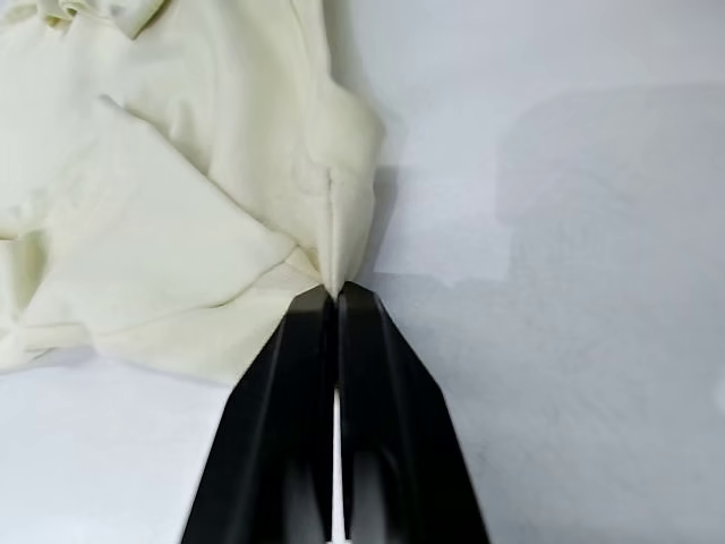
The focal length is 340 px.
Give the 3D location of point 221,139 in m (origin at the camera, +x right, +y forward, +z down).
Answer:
(-0.049, 0.122, -0.052)

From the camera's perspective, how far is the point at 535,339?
8.4 centimetres

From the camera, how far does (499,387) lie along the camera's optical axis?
0.086 meters

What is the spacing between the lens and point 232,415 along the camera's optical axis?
0.195 feet

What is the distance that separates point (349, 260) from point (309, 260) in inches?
0.66

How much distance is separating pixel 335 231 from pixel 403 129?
0.045 m

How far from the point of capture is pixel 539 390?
0.269ft

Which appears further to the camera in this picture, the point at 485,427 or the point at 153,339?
the point at 153,339

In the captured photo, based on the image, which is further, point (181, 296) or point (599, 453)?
point (181, 296)

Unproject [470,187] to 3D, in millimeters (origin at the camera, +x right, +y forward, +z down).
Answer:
(31, 97, -28)

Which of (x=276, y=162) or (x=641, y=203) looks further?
(x=276, y=162)

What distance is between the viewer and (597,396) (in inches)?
3.05

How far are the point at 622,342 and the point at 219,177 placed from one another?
127mm

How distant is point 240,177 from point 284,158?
0.017 m

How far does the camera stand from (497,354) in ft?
0.286

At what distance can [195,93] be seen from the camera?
0.446 ft

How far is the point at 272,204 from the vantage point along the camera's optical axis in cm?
11.1

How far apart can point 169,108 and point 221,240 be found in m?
0.074

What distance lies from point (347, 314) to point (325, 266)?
2.1 centimetres

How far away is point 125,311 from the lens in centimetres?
13.0

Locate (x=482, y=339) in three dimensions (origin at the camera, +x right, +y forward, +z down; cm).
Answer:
(3.2, 8.9, 1.4)
